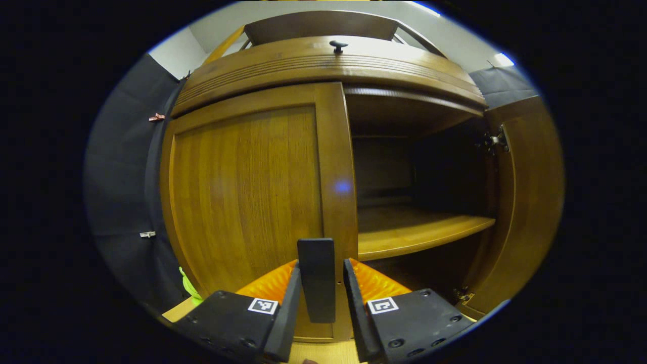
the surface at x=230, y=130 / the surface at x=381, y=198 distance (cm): 47
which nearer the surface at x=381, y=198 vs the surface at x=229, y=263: surface at x=229, y=263
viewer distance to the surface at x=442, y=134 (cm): 30
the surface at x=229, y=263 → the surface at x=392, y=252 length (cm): 21
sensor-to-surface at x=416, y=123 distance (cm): 28
